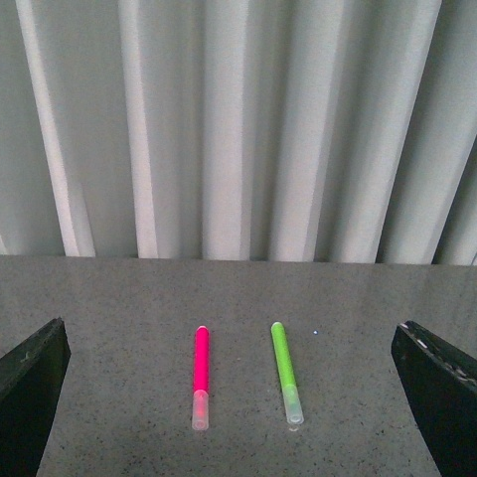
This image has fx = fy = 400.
In the wrist camera, up or down from the end effector centerline, how far is the pink pen?
10.3 in down
Measured only along the gripper's pointing direction, how far away from the fingertips is the pink pen?
8.4 in
